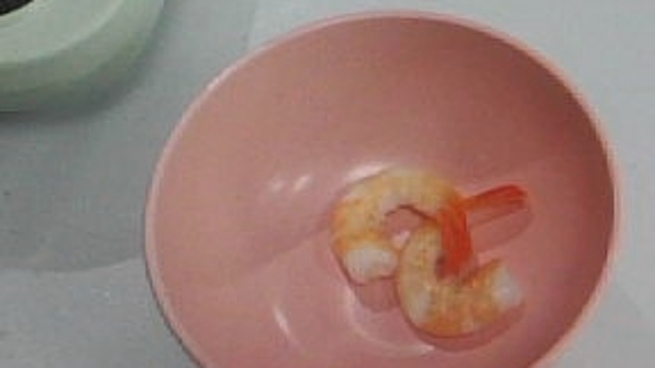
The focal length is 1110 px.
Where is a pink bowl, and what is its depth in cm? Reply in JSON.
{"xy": [349, 98], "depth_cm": 36.3}
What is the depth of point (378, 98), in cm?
36.5
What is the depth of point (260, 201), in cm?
36.0
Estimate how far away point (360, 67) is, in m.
0.358
